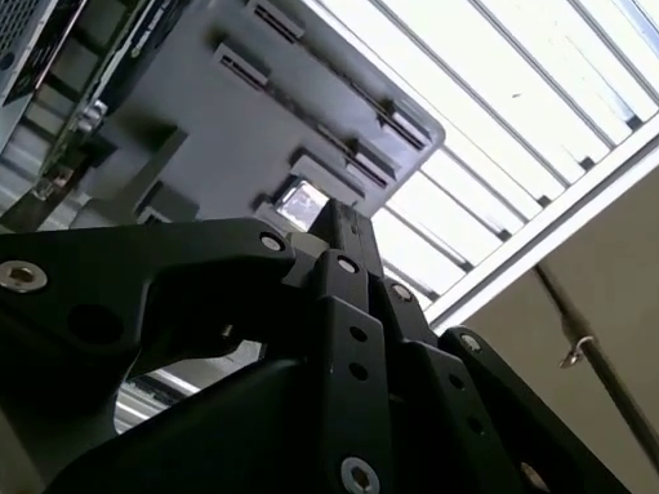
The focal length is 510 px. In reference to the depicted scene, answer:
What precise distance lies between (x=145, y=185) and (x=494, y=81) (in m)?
0.236

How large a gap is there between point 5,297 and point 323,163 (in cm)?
30.7

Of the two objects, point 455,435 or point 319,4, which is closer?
point 455,435

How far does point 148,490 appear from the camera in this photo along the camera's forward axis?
0.057 meters

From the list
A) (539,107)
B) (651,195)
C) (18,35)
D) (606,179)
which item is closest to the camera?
(18,35)

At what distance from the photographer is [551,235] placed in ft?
1.328

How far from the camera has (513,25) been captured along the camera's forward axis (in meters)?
0.323

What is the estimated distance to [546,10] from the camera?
0.319 m

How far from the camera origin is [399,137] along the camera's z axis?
35.3 centimetres

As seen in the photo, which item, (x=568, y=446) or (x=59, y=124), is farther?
(x=59, y=124)

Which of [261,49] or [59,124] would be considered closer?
[261,49]

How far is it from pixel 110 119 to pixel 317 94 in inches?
5.73

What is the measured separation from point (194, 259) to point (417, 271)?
348 millimetres

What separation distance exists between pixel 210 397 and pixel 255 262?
0.114 feet

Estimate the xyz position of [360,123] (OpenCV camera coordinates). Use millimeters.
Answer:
(21, -85, 349)

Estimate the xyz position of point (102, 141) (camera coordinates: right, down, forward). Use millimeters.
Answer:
(-161, -75, 357)

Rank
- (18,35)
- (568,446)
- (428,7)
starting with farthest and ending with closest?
(428,7), (18,35), (568,446)

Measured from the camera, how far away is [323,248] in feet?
0.438

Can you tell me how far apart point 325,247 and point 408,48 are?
24.1 cm

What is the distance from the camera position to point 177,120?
349 mm

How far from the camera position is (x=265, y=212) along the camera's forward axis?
1.240 feet

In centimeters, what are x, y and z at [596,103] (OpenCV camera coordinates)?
(18.5, -9.9, 35.1)

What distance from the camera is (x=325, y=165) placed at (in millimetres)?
364
